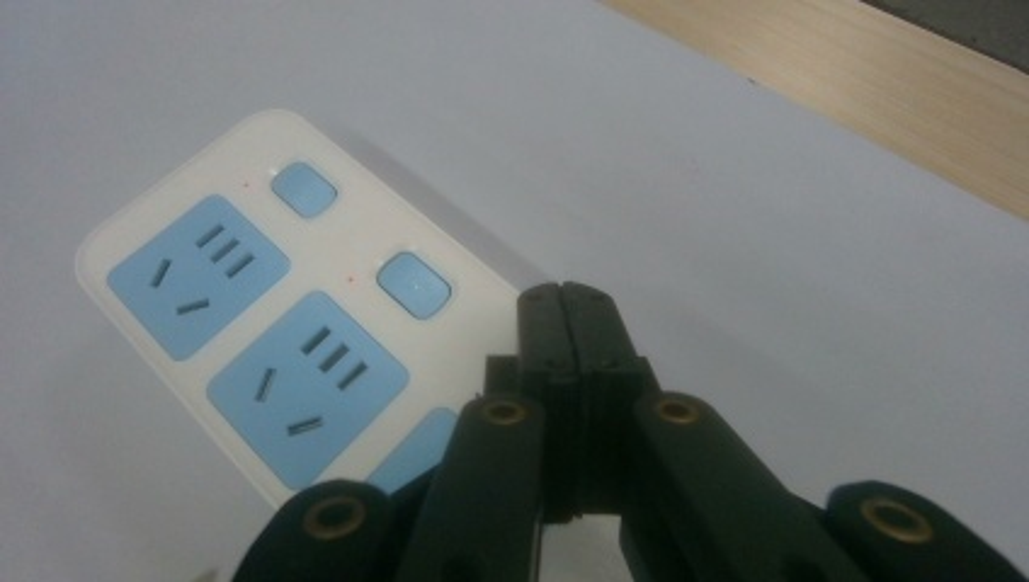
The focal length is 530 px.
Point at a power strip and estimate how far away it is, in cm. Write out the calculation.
Location: (290, 352)
Edges: (192, 414), (414, 208)
Span in the image = sqrt((414 - 192)^2 + (414 - 208)^2) = 303 px
Physical span ≈ 7.0 cm
Depth = focal length * physical span / span in the image = 530 * 7.0 / 303 = 12.2 cm
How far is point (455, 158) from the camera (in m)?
0.176
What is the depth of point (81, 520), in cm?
13.2
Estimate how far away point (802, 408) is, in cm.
14.4
